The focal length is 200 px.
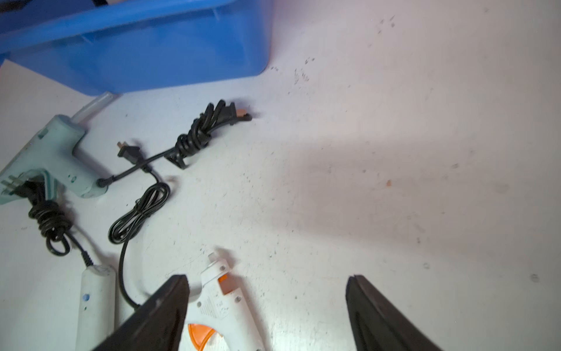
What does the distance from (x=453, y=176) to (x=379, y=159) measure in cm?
6.9

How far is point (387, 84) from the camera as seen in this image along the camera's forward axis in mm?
239

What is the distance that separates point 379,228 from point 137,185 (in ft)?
1.04

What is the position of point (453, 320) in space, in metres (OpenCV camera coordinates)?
(0.160, 0.118, 0.172)

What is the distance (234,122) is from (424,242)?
0.24m

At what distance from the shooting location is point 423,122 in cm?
21.9

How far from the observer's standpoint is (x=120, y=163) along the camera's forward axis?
30.0 centimetres

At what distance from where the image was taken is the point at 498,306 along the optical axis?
16.8 centimetres

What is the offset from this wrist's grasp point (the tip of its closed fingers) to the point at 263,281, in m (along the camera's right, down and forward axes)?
(-0.009, 0.058, 0.120)

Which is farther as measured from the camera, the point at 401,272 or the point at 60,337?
the point at 60,337

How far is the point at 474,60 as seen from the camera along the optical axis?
0.735 feet

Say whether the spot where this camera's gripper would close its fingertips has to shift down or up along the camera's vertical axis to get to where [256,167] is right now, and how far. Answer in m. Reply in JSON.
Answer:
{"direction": "up", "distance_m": 0.060}

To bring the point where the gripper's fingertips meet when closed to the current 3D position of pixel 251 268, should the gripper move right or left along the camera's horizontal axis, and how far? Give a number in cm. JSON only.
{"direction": "left", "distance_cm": 2.3}

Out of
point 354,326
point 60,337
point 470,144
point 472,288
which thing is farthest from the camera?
point 60,337

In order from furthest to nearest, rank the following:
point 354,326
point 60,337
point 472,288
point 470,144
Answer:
point 60,337 → point 470,144 → point 472,288 → point 354,326

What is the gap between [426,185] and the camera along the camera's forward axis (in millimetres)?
203

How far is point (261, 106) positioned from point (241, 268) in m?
0.19

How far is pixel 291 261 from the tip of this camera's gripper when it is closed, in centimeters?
12.5

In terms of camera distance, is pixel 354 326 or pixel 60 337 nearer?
pixel 354 326

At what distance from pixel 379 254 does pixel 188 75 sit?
322 millimetres

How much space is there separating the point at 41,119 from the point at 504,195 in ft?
2.26

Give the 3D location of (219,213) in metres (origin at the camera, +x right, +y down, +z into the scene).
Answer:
(-0.064, 0.045, 0.245)

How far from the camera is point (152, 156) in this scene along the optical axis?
0.913 feet

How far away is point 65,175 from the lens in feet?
0.93

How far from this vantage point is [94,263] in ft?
0.87

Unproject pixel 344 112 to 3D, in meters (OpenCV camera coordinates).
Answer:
(0.091, -0.072, 0.242)
